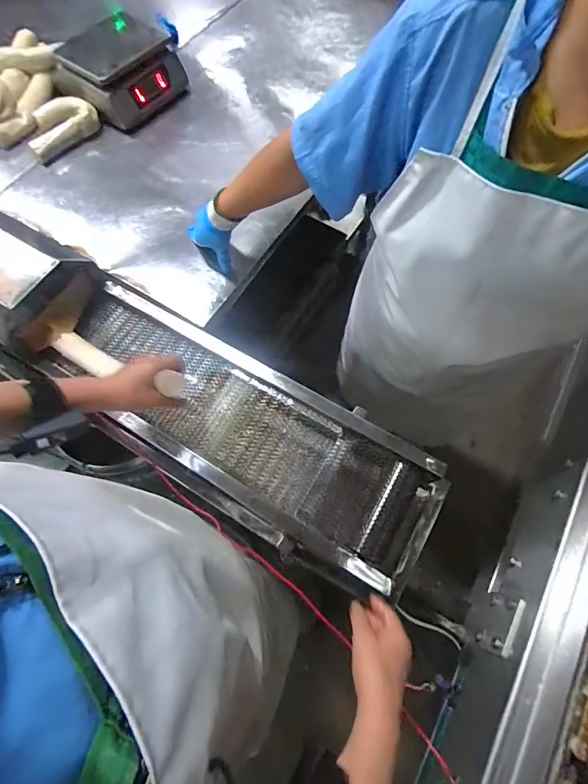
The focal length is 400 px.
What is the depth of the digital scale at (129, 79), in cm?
96.8
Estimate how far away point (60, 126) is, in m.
0.90
